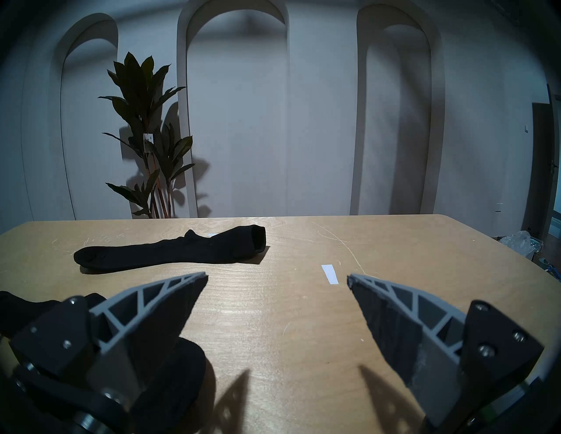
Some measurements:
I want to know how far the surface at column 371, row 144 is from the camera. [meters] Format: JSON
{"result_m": 1.757}
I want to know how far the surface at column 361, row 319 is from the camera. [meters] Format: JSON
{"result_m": 0.191}
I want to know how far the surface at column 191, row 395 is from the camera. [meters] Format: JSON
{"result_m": 0.109}
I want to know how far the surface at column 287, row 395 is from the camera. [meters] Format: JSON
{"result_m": 0.126}
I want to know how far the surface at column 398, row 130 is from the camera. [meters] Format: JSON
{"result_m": 1.728}
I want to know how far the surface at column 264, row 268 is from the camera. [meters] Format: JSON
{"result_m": 0.282}
